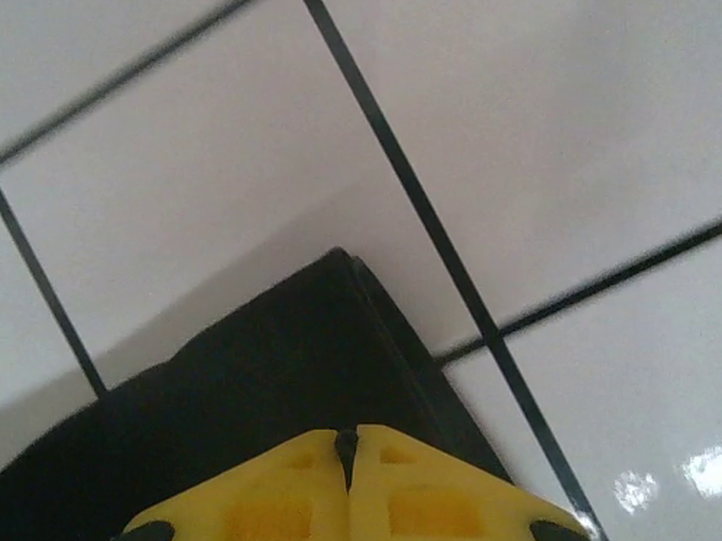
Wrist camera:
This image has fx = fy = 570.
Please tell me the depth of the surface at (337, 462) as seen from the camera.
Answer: About 0.078 meters.
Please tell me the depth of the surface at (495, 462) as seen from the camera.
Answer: About 0.141 meters.
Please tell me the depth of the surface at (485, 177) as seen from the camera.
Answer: About 0.134 meters.
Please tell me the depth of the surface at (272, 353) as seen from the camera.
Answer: About 0.139 meters.
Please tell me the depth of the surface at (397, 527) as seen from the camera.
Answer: About 0.065 meters.
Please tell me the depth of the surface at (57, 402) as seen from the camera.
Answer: About 0.155 meters.
